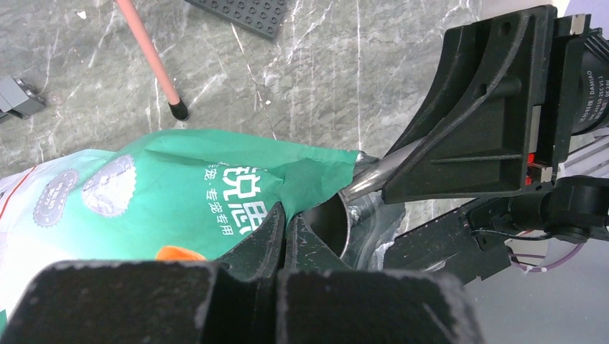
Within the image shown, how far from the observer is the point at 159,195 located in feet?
0.575

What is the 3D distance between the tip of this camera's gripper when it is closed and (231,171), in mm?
41

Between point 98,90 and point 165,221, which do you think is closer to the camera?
point 165,221

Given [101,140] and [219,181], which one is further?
[101,140]

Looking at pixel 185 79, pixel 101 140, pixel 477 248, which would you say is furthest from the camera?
pixel 477 248

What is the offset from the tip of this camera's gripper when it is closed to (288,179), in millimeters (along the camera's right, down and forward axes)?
(-2, -15, 8)

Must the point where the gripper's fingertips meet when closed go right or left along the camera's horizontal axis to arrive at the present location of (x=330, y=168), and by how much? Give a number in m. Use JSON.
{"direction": "right", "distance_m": 0.020}

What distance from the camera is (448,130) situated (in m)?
0.175

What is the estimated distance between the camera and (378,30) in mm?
499

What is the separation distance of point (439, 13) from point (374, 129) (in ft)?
0.815

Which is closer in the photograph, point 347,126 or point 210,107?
point 210,107

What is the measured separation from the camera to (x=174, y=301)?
0.032 metres

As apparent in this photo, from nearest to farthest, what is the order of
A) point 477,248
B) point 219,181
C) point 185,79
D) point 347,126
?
point 219,181
point 185,79
point 347,126
point 477,248

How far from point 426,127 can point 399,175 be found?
0.047m

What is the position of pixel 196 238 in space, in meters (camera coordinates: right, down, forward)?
(-0.059, 0.036, 0.171)

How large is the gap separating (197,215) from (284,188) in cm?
5.3

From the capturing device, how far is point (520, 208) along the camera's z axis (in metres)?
0.492

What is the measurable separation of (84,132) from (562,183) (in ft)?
2.098

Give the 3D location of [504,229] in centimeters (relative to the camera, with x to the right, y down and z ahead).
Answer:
(33.4, 9.3, 51.0)

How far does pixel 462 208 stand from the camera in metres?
0.507

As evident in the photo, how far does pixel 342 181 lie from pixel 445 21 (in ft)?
1.696

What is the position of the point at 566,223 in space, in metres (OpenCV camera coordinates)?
(0.350, 0.067, 0.408)

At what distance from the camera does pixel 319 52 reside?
0.470 m

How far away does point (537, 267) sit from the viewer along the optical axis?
525 mm

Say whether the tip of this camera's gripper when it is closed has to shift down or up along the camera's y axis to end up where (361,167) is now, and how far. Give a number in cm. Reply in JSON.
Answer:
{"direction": "up", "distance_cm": 2.2}

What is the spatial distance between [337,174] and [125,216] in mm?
131

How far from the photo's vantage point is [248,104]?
436 mm
